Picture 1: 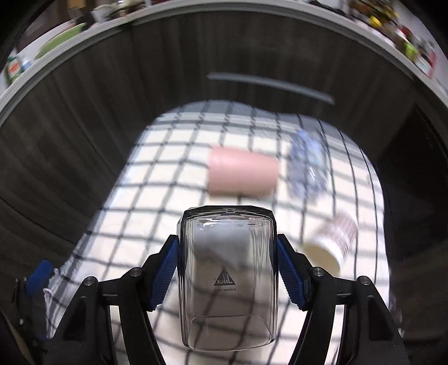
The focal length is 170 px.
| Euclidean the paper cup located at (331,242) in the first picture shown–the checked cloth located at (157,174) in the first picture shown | 30.6 cm |
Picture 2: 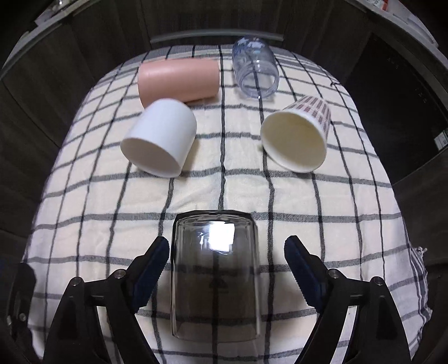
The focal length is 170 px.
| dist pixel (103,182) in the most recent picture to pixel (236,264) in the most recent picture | 18.5 cm |
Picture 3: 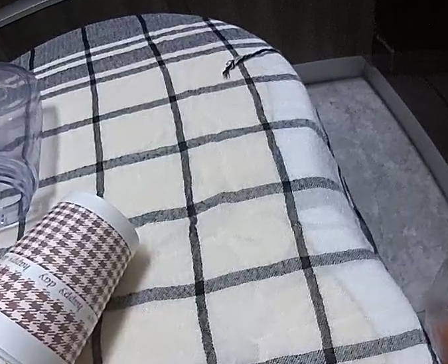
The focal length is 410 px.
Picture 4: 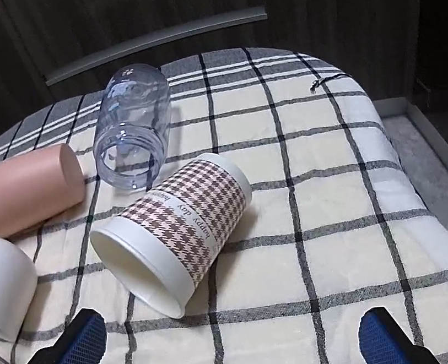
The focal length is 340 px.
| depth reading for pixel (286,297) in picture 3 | 20.8 cm |
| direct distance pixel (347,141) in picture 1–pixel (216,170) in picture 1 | 37.1 cm |
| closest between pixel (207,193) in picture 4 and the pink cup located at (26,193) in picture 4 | Pixel (207,193) in picture 4 |
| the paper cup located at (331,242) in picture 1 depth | 17.9 cm |
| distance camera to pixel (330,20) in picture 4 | 75.3 cm |
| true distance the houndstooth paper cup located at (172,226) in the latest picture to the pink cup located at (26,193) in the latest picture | 16.6 cm |
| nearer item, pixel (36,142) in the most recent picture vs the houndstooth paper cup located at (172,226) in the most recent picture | The houndstooth paper cup located at (172,226) in the most recent picture |
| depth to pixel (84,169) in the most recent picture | 33.9 cm |
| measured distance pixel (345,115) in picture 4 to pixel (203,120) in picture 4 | 14.1 cm |
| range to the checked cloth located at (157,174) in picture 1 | 30.7 cm |
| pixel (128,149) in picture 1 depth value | 81.0 cm |
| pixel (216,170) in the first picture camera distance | 23.6 cm |
